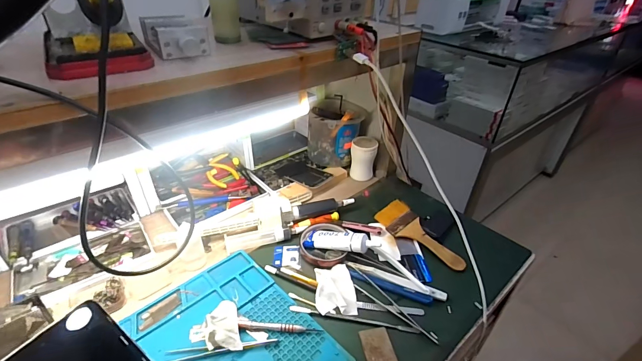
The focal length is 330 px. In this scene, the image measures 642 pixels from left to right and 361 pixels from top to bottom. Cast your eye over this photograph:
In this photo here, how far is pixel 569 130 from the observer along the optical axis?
6.443 feet

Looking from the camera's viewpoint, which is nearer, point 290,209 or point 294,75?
point 294,75

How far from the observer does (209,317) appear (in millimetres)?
416

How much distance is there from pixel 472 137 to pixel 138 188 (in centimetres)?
106.7

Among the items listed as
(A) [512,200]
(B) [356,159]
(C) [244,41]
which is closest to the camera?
(C) [244,41]

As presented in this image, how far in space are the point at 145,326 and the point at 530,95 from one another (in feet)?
4.400

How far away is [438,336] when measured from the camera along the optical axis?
0.423 meters

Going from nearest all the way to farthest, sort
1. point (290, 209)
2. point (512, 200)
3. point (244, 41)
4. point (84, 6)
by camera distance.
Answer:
point (84, 6) < point (244, 41) < point (290, 209) < point (512, 200)

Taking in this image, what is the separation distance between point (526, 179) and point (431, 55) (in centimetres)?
105.5

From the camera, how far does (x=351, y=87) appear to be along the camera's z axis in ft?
2.400

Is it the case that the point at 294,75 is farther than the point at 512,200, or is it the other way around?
the point at 512,200

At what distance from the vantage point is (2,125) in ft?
0.869

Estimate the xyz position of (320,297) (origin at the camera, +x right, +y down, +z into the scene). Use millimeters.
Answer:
(-1, 162, 459)

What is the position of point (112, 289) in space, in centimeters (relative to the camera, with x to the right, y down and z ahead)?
(-28.9, 15.2, 46.0)

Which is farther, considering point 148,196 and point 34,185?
point 148,196

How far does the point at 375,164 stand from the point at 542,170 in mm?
1890

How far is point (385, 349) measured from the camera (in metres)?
0.410

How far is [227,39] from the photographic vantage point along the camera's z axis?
0.452m

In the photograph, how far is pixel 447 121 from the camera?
4.110 feet

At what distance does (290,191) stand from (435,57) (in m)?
1.473

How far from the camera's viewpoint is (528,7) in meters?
1.914

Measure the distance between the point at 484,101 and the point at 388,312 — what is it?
95.0 centimetres

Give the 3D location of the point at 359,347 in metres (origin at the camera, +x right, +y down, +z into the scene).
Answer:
(0.048, 0.208, 0.411)
